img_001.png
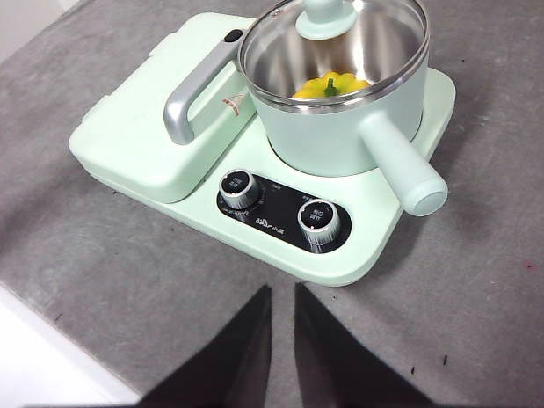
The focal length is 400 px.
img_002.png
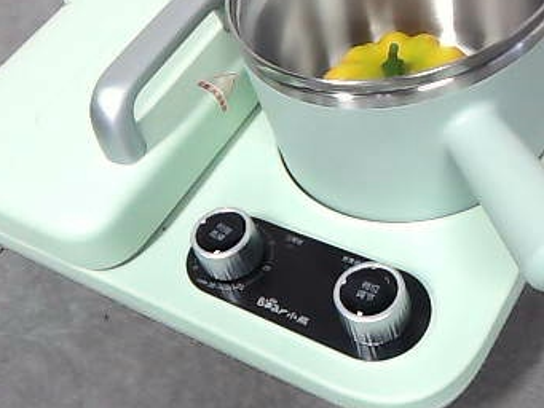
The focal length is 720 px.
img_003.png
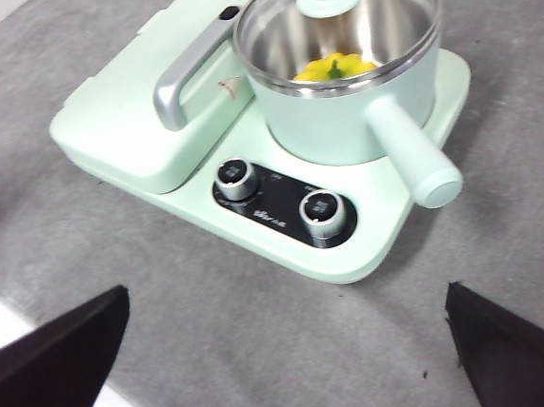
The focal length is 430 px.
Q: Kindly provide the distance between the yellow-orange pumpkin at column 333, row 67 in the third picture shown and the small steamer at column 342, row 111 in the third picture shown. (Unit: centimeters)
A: Around 6.1 centimetres.
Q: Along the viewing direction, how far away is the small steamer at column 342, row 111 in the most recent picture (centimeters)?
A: Around 30.2 centimetres.
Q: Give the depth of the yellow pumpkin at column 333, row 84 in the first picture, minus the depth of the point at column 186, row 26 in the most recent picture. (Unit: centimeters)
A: -12.6 centimetres.
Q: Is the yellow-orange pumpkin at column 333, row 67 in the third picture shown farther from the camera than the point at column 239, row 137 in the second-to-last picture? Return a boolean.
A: False
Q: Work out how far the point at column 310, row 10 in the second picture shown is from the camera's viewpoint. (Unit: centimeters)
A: Around 36.6 centimetres.
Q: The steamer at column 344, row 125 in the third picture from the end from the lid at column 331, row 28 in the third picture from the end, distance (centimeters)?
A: Around 7.9 centimetres.
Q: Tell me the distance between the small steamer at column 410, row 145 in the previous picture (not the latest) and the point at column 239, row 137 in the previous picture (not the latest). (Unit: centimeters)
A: Around 14.0 centimetres.
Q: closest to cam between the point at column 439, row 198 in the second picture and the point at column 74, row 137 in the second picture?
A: The point at column 439, row 198 in the second picture.
